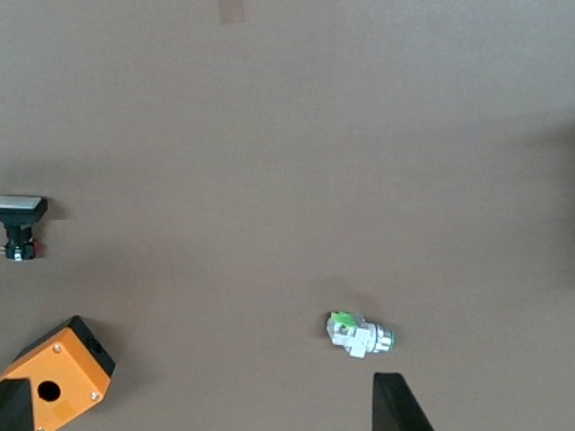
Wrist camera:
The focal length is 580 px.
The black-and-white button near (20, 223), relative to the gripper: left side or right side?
left

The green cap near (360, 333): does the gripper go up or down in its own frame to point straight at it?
down

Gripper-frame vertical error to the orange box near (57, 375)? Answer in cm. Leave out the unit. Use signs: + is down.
+15.7

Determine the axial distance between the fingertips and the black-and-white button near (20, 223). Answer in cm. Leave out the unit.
37.3

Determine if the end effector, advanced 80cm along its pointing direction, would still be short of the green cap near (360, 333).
no

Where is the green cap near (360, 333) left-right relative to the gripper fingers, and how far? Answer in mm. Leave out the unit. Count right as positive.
+124

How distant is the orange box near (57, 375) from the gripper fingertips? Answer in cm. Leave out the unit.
41.7

